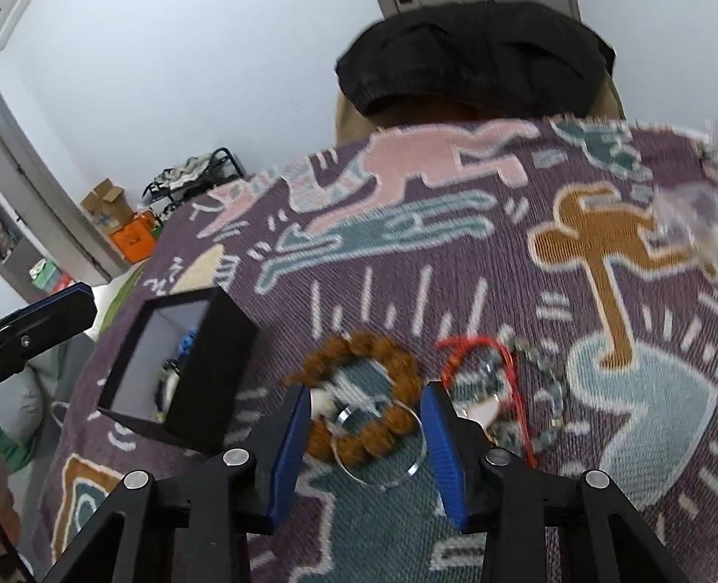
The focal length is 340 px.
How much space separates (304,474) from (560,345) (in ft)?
0.591

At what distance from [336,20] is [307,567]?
1.708m

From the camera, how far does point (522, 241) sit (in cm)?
25.1

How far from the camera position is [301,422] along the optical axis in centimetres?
10.0

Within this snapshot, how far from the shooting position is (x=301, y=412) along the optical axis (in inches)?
3.99

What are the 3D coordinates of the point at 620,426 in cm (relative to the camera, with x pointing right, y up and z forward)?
(14.7, -7.4, 14.1)

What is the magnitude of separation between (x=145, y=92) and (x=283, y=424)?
7.053 ft

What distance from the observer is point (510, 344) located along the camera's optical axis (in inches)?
7.94

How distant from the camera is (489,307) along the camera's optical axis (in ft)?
0.741

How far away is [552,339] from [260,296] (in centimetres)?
25.0

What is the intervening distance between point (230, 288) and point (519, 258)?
27.5 cm

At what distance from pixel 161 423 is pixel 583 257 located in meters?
0.316

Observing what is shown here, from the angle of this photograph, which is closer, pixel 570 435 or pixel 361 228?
pixel 570 435

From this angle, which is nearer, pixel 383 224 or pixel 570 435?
pixel 570 435

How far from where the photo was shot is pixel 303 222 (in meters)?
0.376

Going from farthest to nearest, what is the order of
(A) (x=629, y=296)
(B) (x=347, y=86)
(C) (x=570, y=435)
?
(B) (x=347, y=86), (A) (x=629, y=296), (C) (x=570, y=435)

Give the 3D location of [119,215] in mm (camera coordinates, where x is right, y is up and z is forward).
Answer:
(-1753, 576, 2034)

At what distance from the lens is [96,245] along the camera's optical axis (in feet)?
7.050

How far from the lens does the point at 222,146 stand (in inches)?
68.15

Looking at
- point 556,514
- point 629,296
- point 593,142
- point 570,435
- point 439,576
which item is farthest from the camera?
point 593,142

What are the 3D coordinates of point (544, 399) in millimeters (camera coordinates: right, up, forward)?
(107, -61, 171)

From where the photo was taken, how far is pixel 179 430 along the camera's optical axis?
0.612ft

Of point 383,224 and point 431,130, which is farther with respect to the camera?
point 431,130
